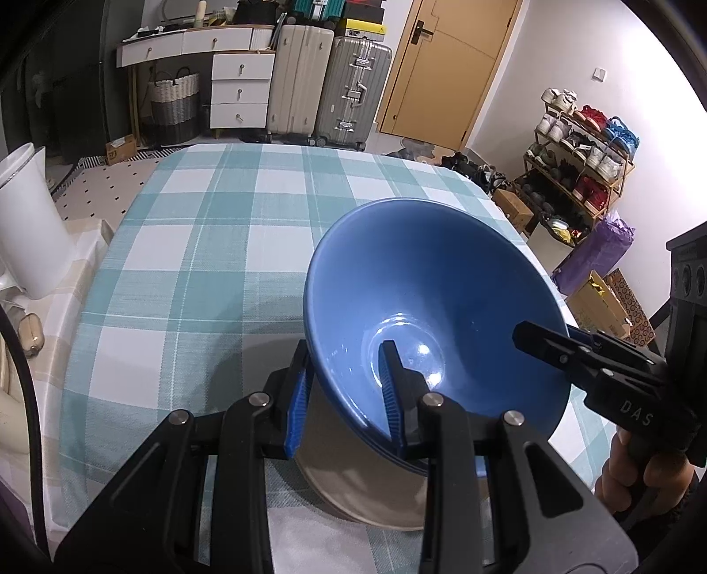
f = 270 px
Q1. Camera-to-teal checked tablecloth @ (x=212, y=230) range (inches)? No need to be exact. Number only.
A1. 14

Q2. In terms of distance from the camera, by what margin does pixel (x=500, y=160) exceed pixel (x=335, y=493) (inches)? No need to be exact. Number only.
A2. 81

